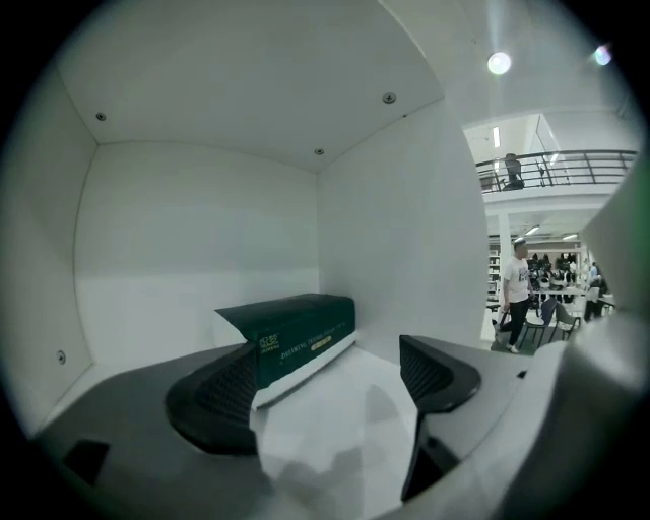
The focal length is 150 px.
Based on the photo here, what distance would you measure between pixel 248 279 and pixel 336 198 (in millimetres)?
178

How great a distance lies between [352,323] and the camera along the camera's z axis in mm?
205

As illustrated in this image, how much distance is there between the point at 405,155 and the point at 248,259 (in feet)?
0.762

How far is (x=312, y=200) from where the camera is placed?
262mm

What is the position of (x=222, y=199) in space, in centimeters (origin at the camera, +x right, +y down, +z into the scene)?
(-13.6, -8.2, 17.1)

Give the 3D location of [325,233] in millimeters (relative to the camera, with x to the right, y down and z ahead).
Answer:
(-2, -48, 253)

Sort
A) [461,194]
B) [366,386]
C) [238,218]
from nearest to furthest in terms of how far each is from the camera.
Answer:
[461,194] → [366,386] → [238,218]

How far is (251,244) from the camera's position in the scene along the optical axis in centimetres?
19.7

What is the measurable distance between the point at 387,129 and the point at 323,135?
84 mm

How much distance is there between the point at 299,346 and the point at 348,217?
0.174 metres

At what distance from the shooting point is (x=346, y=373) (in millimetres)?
157

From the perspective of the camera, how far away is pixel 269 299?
0.212 m

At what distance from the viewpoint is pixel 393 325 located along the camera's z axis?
6.41 inches

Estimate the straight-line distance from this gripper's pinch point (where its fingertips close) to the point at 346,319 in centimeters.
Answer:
8.7

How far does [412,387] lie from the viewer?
0.201 ft

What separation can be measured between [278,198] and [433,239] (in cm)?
21.3

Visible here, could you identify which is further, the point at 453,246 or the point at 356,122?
the point at 356,122

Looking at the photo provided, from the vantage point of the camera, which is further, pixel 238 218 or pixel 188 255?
pixel 238 218

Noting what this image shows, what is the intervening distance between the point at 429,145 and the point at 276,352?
244 mm

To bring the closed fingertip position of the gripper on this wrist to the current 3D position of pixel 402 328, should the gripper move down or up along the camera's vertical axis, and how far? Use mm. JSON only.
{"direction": "down", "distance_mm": 22}

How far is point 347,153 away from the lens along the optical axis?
8.06 inches

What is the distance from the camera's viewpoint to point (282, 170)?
0.732 feet

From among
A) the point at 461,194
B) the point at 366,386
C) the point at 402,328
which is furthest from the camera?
the point at 402,328

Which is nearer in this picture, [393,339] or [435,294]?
[435,294]

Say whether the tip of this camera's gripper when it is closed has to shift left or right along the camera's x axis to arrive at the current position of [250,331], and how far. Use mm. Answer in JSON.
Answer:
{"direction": "left", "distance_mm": 69}

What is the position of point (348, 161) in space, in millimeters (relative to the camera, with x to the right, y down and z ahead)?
(33, -150, 205)

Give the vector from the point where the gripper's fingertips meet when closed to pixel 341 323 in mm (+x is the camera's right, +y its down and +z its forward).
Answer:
(11, 24, 74)
